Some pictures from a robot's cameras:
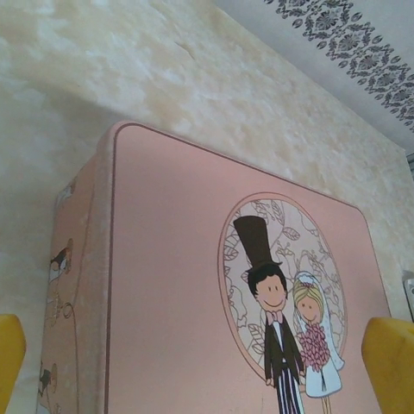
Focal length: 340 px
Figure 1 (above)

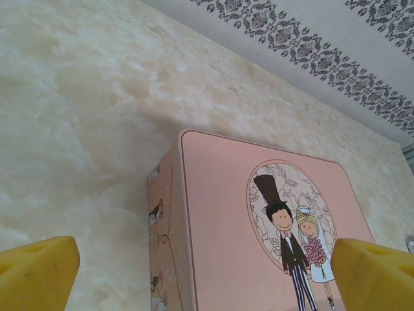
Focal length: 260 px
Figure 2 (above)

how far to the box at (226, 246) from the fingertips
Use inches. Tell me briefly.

That's about 4.1 inches.

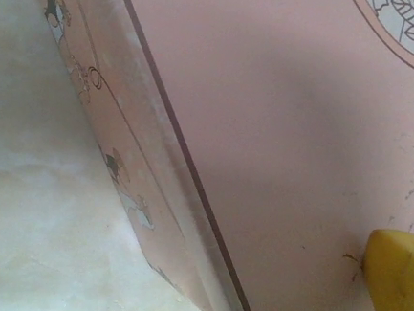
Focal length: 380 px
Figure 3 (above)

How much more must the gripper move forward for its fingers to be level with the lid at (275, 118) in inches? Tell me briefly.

0.3 inches from the fingertips.

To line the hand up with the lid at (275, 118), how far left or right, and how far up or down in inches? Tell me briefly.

0.9 inches right and 1.3 inches up to line up with the lid at (275, 118).

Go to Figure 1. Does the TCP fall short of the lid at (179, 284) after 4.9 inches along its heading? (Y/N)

N

